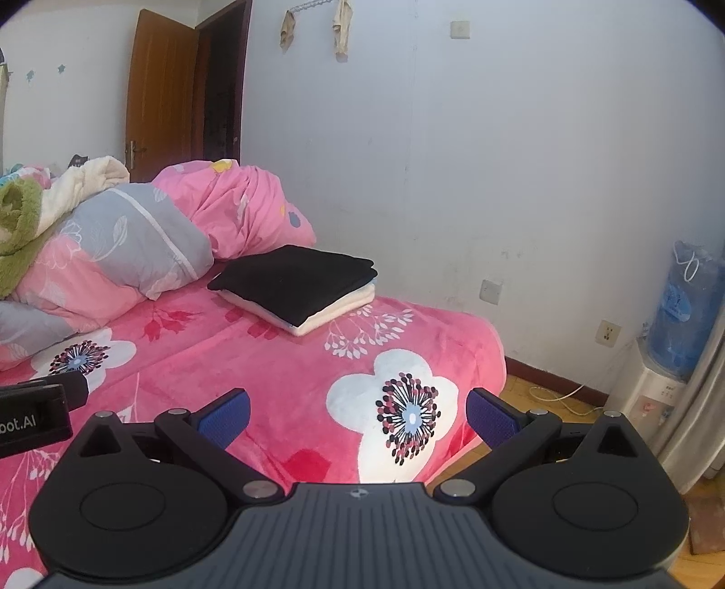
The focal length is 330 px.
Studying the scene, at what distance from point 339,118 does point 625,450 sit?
65.74 inches

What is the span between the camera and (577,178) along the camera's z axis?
93.7 cm

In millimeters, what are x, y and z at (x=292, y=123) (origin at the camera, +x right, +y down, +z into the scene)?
(-352, -1004, 1619)

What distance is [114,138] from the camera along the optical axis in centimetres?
177.0

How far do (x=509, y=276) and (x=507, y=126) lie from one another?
58.1cm

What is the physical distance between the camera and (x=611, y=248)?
937 millimetres

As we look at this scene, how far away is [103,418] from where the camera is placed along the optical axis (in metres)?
0.073

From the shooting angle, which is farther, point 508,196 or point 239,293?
point 508,196

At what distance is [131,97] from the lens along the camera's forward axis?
1517mm

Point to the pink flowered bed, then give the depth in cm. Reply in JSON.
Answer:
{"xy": [254, 363], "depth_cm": 50.0}

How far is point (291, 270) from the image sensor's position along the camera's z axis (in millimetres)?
646

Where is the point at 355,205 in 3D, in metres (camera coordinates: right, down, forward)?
(-0.009, -0.490, 1.552)

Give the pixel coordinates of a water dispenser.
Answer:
[680,326]

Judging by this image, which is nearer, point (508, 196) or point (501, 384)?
point (501, 384)

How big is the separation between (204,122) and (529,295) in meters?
2.745

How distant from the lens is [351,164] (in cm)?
148.9

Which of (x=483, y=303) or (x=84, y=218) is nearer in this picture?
(x=84, y=218)

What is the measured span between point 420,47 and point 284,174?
1.019m

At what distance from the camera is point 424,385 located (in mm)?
487
